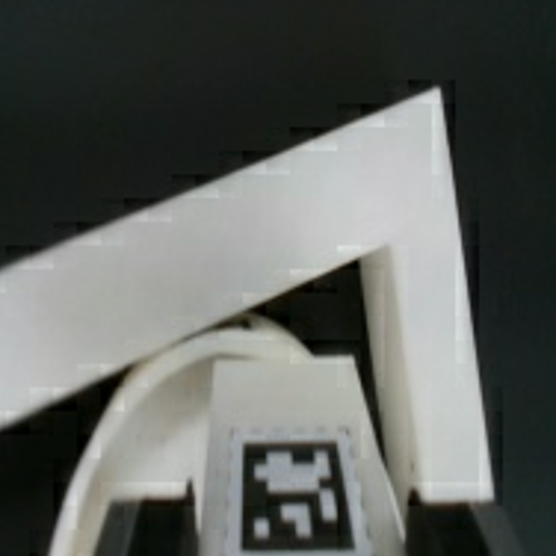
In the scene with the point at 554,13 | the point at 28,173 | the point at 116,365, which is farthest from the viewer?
the point at 554,13

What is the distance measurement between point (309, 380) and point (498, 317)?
95 mm

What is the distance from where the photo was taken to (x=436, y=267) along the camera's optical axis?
0.129 m

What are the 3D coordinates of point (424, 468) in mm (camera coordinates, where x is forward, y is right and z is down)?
(130, 40, 30)

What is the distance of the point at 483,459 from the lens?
13.2 cm

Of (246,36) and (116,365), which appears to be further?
(246,36)

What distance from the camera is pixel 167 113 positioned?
0.146m

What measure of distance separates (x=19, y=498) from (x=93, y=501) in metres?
0.034

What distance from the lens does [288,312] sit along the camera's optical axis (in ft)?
0.503

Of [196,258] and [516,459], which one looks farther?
[516,459]

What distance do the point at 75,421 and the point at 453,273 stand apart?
0.376 feet

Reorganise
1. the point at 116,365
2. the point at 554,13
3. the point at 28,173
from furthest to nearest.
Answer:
the point at 554,13, the point at 28,173, the point at 116,365

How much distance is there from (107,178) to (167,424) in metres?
0.046

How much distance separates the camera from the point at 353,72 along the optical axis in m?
0.155

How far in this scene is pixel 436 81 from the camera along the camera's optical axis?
15.9 cm

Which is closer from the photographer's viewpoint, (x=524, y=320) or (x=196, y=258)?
(x=196, y=258)

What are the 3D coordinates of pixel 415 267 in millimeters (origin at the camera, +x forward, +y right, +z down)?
(128, 38, -2)

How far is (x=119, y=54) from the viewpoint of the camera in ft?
0.470

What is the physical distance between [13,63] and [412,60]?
0.411 feet

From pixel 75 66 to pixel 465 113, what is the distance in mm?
127

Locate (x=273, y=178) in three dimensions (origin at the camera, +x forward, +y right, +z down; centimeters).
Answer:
(12.1, -0.1, -1.5)

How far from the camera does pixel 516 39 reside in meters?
0.164

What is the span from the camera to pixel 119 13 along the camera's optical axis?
0.143m
